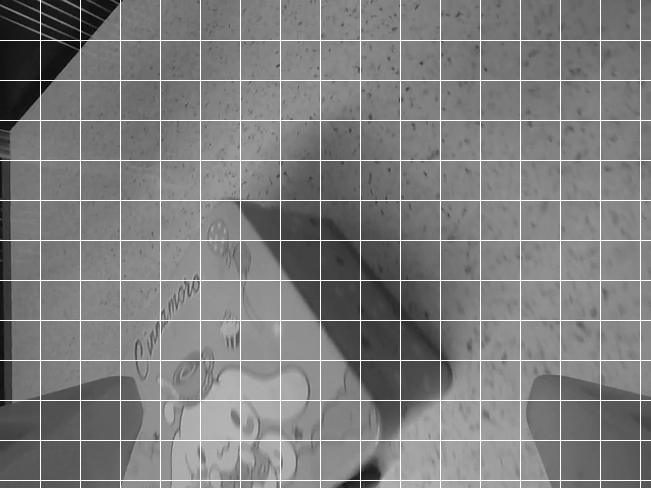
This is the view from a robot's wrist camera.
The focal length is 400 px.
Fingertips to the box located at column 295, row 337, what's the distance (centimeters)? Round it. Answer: 7
